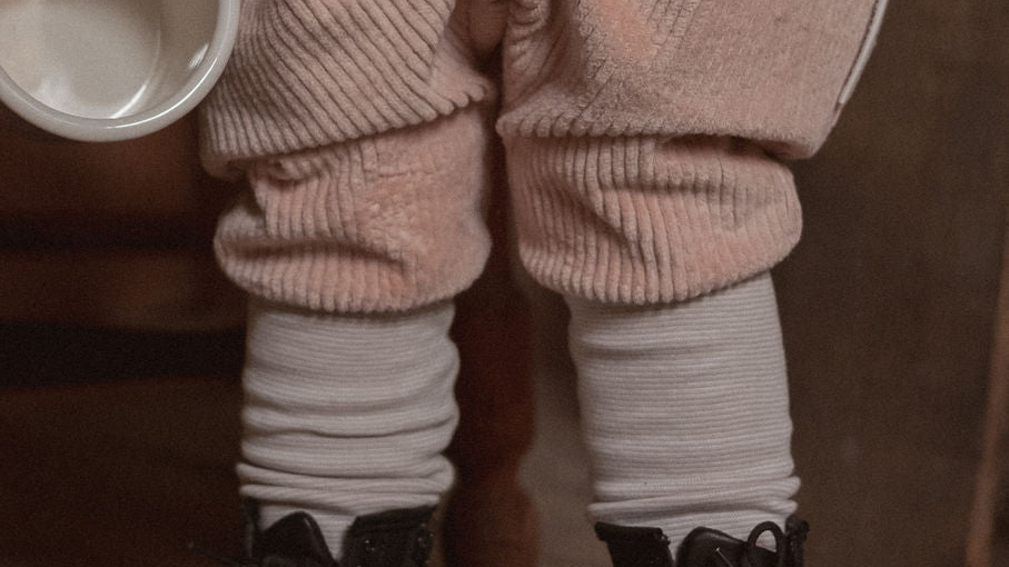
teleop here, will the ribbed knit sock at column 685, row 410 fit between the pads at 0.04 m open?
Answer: No.
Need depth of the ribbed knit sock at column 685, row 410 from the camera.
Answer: 77.8 cm.
